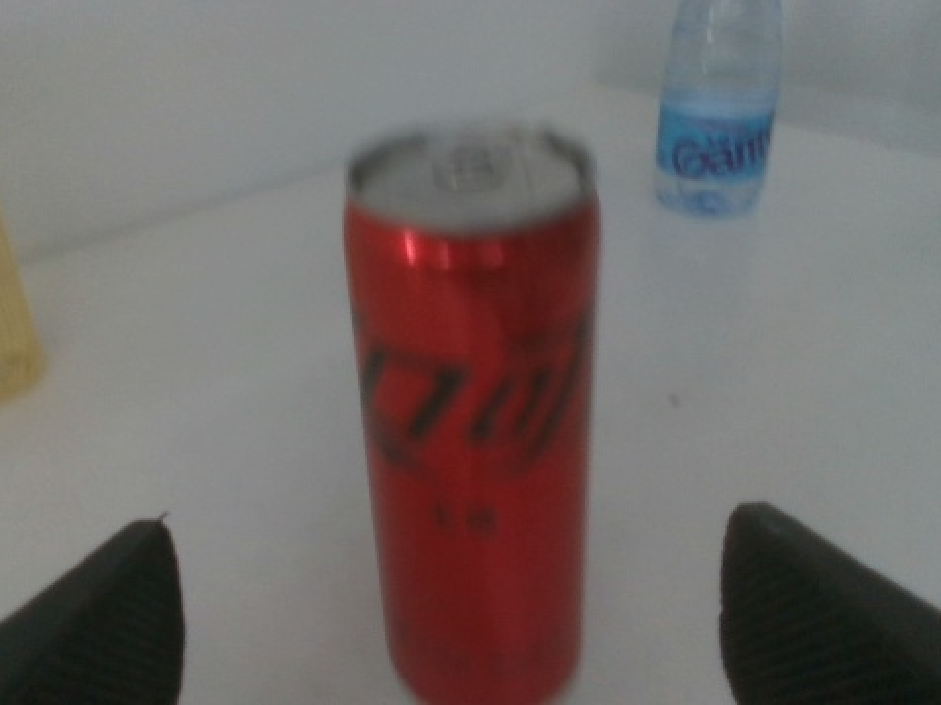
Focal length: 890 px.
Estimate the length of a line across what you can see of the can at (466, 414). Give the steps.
Real size ≈ 5.2 cm
Opposite edges: (364, 414), (588, 414)
Apparent size = 588 − 364 = 224 px
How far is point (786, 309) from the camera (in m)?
0.430
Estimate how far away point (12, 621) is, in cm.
9.1
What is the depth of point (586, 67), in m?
0.778
